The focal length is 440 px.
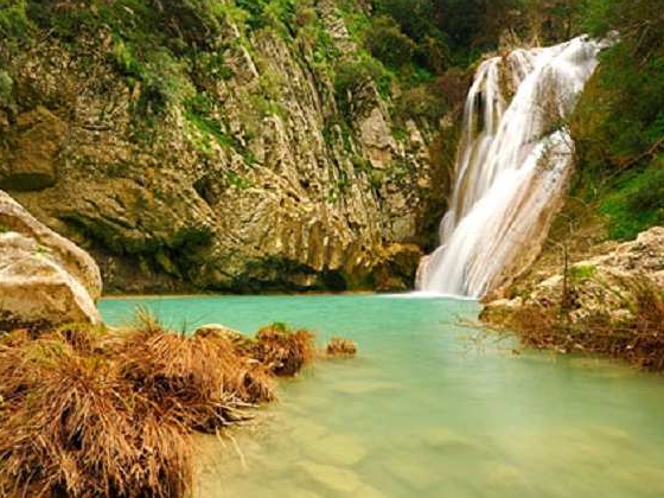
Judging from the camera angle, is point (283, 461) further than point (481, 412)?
No

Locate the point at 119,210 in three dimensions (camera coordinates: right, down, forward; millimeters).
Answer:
(-7142, -1284, 14269)

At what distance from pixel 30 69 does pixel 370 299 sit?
42.6 ft

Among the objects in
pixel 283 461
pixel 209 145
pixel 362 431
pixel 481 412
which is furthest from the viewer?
pixel 209 145

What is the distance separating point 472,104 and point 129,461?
23658 mm

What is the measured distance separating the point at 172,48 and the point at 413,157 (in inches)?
474

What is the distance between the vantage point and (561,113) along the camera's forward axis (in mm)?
17464

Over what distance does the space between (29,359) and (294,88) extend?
18.7 metres

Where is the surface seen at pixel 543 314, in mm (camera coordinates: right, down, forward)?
(2830, 889, 6213)

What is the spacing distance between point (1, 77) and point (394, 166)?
15997 mm

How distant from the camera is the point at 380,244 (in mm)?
20478

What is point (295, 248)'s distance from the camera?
55.7 feet

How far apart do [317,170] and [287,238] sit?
12.6 ft

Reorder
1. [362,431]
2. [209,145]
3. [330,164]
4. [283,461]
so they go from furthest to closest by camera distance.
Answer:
1. [330,164]
2. [209,145]
3. [362,431]
4. [283,461]

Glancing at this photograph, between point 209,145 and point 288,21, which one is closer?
point 209,145

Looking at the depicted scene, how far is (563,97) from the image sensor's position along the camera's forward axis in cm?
1724

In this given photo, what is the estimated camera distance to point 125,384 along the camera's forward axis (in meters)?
2.69

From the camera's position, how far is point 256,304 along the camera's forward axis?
13917 mm

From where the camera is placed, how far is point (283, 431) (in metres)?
3.06

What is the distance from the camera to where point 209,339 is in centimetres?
393

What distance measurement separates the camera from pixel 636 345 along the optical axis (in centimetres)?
517

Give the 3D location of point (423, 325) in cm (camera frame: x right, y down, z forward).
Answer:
(174, 147, 868)

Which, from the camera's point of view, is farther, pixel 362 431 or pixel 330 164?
pixel 330 164
